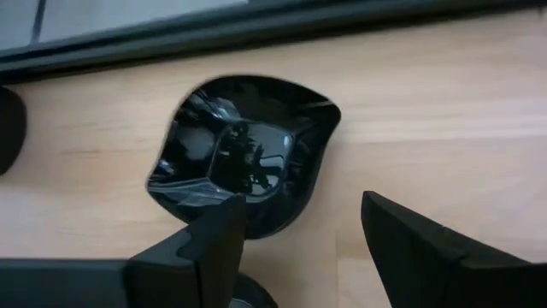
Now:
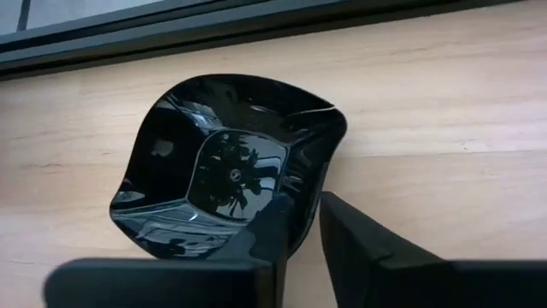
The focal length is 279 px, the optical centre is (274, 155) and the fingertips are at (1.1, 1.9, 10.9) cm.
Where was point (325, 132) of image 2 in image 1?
[323, 122]
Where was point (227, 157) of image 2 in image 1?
[243, 144]
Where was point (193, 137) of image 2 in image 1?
[216, 127]
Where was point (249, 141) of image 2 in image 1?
[262, 130]
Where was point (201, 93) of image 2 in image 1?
[225, 89]
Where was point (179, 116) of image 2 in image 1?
[206, 110]
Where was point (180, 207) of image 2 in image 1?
[203, 184]
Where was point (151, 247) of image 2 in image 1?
[184, 214]
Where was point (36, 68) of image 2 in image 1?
[79, 69]
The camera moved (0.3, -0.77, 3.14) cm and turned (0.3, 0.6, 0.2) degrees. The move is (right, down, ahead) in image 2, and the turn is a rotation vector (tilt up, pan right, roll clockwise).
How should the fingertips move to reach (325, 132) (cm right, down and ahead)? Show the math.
In image 1: (323, 122)
Lens distortion: small, but the parallax is too slight for a reliable depth
Depth by eye: about 11.1 cm
Right of the camera = (x - centre x) * depth / focal length = (325 - 274) * 11.1 / 279 = 2.0 cm
Down from the camera = (y - centre y) * depth / focal length = (132 - 155) * 11.1 / 279 = -0.9 cm
From the fingertips = (right, down, depth) - fingertips = (2.0, -0.9, 11.1) - (1.1, 1.9, 10.9) = (0.9, -2.8, 0.2) cm
Between the fingers? no
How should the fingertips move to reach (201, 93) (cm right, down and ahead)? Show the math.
In image 1: (225, 89)
Lens distortion: small
With the camera's turn undone = (225, 89) rotated by (-0.3, -0.6, -0.2) degrees = (222, 91)
Parallax in x = 222 - 201 = 21 px
Pixels from centre = 222 - 274 = -52 px
Depth = (focal length * move right - pixels from centre * move ahead) / parallax = (279 * 0.3 - (-52) * 3.14) / 21 = (83.7 - (-163.28)) / 21 = 246.98 / 21 = 11.8 cm
Right of the camera = (x - centre x) * depth / focal length = (201 - 274) * 11.8 / 279 = -3.1 cm
Down from the camera = (y - centre y) * depth / focal length = (93 - 155) * 11.8 / 279 = -2.6 cm
From the fingertips = (right, down, depth) - fingertips = (-3.1, -2.6, 11.8) - (1.1, 1.9, 10.9) = (-4.2, -4.5, 0.9) cm
Between the fingers? no
